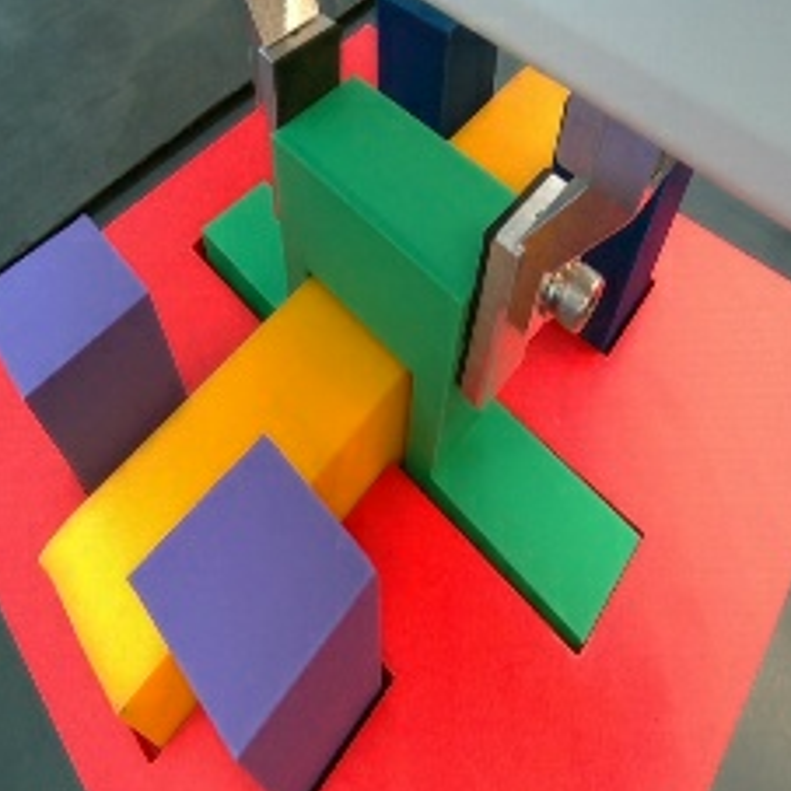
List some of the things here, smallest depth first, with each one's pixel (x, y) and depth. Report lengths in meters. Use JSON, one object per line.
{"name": "yellow block", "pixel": [309, 379], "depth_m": 0.143}
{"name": "dark blue block", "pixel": [628, 260], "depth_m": 0.152}
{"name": "yellow block", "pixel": [516, 134], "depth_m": 0.184}

